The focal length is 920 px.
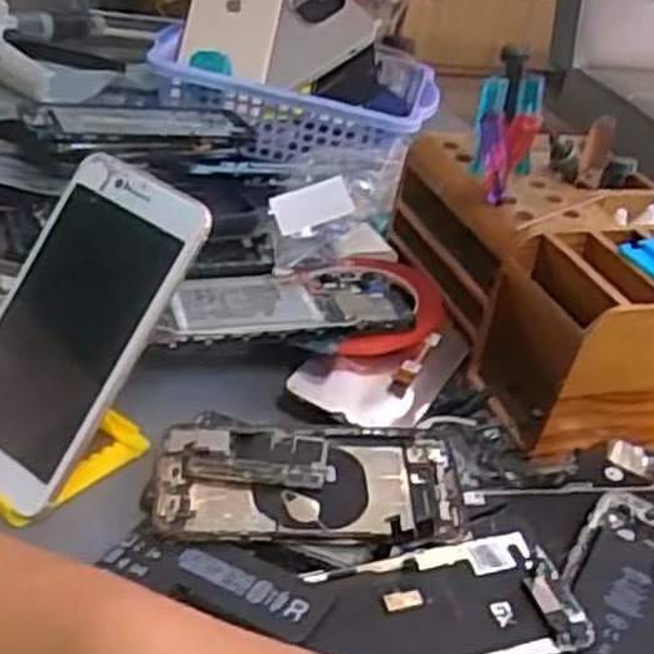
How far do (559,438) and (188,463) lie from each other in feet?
0.66

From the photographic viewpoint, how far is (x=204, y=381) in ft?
1.69

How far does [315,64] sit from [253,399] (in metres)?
0.37

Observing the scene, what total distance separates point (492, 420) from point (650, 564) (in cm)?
13.2

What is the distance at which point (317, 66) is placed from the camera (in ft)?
2.54

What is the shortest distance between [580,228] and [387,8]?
0.42m

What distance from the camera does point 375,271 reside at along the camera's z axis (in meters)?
0.58

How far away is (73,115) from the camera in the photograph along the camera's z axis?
2.166 feet

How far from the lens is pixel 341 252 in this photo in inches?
23.16

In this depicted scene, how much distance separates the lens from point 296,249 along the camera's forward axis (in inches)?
23.02

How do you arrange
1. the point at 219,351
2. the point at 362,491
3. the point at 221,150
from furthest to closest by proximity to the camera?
the point at 221,150
the point at 219,351
the point at 362,491

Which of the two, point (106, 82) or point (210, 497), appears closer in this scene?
point (210, 497)

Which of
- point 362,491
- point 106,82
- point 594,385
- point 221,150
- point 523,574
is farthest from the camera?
point 106,82

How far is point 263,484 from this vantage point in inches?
16.72

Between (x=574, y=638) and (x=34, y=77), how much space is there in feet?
1.84

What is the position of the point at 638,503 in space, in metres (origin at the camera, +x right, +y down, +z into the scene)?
(0.147, 0.083, 0.433)

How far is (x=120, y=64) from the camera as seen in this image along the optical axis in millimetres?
756

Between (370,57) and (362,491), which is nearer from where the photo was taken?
(362,491)

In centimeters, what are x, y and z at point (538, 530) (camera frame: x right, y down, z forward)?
(9.8, 9.4, 42.1)

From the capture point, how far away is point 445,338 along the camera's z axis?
0.54 metres

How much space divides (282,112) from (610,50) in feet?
7.22

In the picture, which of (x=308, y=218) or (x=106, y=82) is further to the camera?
(x=106, y=82)

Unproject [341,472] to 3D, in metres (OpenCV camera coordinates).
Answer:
(0.007, 0.070, 0.439)
